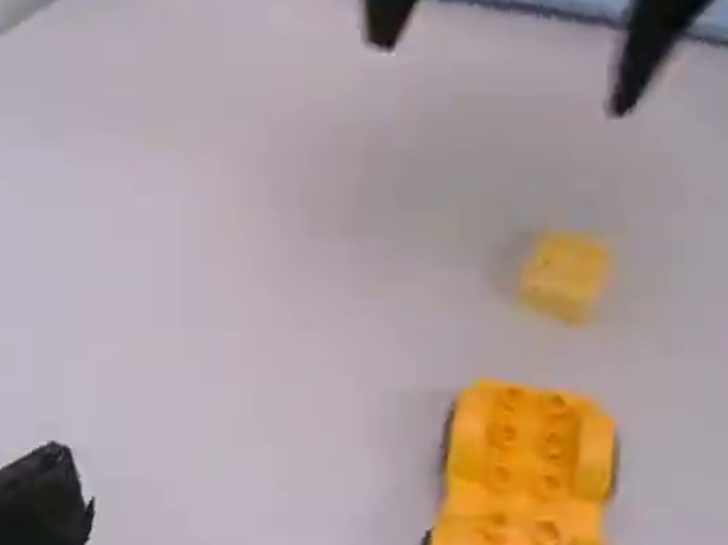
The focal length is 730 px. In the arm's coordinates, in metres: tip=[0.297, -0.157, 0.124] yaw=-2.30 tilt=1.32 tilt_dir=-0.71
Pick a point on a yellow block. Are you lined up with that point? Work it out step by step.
Yellow block: at (568, 275)
Going straight down, the gripper lands: below the image
Gap right in the image ≈ 0.049 m
Gap up in the image ≈ 0.174 m
Image right, in the arm's axes = (cos(yaw), sin(yaw)) = (cos(-2.30), sin(-2.30)) = (-0.666, -0.746)
Image up, in the arm's axes = (-sin(yaw), cos(yaw)) = (0.746, -0.666)
Move = gap right * image right + gap up * image up = 0.049 * (-0.666, -0.746) + 0.174 * (0.746, -0.666) = (0.097, -0.152) m
Target = tip + move = (0.297, -0.157) + (0.097, -0.152) = (0.394, -0.309) m
Length of the move = sqrt(0.097^2 + (-0.152)^2) = 0.180 m
Lined up (within 0.02 m)? 0.180 >= 0.02, so no
